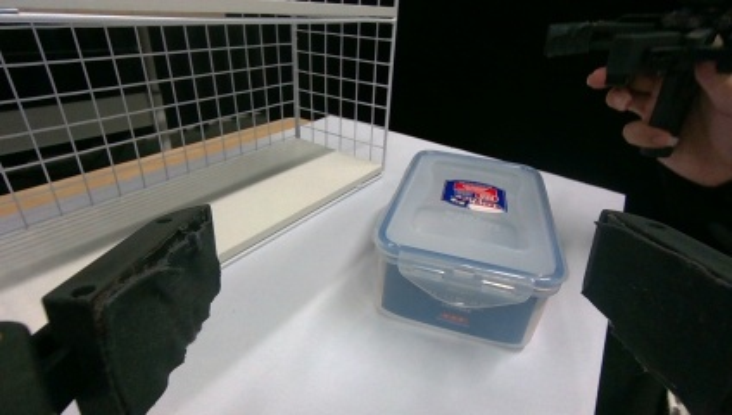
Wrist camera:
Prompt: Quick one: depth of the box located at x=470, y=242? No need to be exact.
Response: about 26 cm

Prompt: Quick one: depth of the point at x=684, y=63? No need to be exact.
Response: about 25 cm

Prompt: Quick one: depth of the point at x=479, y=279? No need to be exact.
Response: about 24 cm

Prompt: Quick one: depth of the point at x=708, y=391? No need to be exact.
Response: about 6 cm

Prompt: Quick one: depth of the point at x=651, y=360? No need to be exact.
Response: about 7 cm

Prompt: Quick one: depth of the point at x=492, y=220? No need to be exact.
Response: about 28 cm

